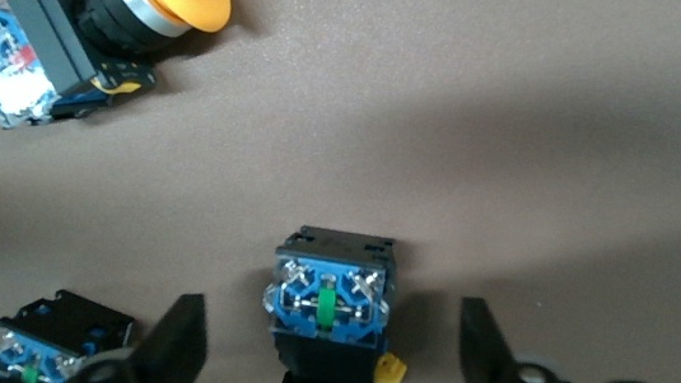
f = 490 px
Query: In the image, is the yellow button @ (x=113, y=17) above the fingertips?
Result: Yes.
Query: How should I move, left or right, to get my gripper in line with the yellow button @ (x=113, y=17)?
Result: It's left for the yellow button @ (x=113, y=17).
